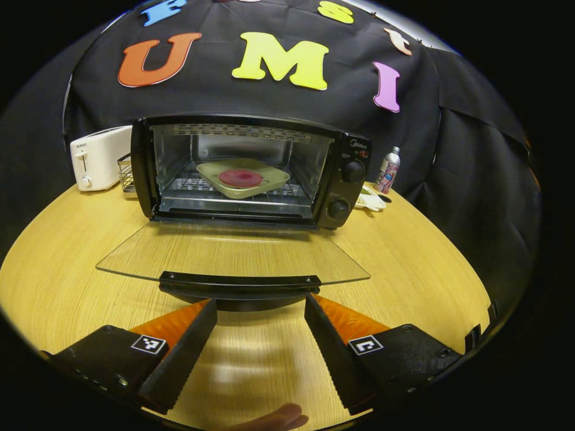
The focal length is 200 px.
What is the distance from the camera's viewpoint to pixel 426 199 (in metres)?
0.813

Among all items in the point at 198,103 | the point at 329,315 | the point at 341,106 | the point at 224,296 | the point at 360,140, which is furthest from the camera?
the point at 341,106

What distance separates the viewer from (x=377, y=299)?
21.5cm

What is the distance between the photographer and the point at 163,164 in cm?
23.4

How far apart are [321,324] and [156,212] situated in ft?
0.885

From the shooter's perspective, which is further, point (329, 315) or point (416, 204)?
point (416, 204)

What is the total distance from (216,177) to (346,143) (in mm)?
213

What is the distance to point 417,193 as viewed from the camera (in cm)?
85.8

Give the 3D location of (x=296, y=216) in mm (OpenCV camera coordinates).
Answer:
(14, 3, 293)

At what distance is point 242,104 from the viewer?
50.0 centimetres

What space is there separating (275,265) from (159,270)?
0.148 meters

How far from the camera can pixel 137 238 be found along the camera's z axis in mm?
218

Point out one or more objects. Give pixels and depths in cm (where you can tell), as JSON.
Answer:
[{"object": "oven door handle", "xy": [239, 281], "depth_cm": 13.9}, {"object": "plate", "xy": [243, 178], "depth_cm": 31.2}, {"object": "glass door", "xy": [233, 254]}]

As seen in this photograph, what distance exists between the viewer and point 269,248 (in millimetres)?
265

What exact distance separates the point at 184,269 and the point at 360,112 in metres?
0.759

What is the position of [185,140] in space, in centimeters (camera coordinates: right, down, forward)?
(-20.4, -17.8, 32.6)

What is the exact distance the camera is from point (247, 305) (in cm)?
13.8

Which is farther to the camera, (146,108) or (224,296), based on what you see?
(146,108)
